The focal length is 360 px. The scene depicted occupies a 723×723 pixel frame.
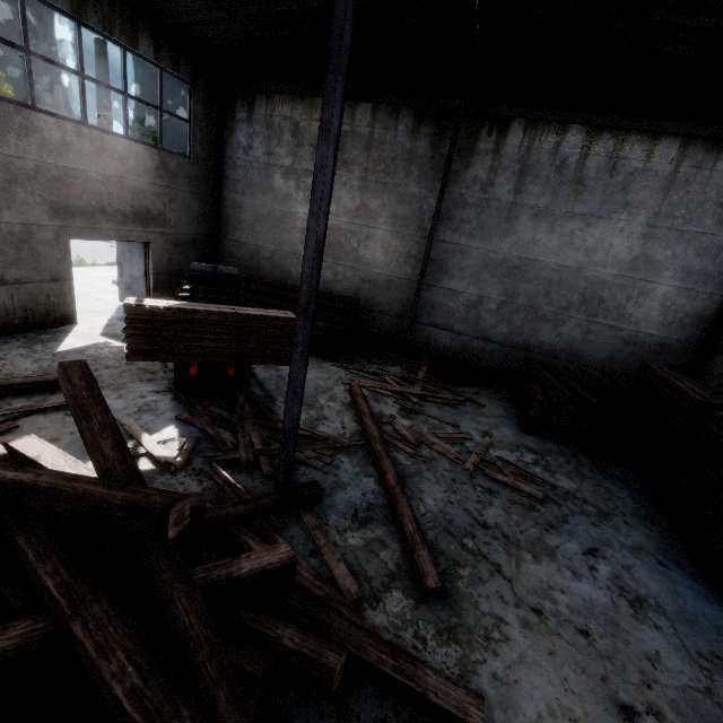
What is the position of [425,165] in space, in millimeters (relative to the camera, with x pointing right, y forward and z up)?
(1886, 10680, 5790)

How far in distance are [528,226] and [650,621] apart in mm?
9218

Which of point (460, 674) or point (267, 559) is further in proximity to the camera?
point (460, 674)

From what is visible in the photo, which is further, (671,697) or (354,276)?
(354,276)

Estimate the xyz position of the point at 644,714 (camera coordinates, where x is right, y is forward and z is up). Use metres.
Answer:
(2.69, 3.44, -3.36)

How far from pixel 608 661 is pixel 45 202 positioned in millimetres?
12828

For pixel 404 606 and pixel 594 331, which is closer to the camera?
pixel 404 606

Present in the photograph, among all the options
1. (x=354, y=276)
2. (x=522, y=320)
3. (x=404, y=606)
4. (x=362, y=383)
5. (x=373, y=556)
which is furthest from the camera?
(x=354, y=276)

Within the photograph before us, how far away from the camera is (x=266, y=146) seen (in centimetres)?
1205

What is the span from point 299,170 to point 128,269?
6.44 meters

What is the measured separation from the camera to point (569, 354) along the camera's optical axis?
35.5ft

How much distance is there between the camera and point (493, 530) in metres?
5.36

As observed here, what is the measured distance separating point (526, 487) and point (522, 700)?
137 inches

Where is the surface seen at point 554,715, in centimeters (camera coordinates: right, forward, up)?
(176, 329, -323)

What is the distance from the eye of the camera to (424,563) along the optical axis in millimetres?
4312

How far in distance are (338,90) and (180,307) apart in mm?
4007

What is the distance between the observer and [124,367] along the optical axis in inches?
313

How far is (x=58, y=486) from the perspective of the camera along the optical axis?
8.35ft

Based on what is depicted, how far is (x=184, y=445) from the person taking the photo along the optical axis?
228 inches

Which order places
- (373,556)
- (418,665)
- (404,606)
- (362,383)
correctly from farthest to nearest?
(362,383), (373,556), (404,606), (418,665)

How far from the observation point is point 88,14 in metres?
8.09

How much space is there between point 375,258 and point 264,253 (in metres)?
4.20

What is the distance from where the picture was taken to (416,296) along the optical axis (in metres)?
11.6
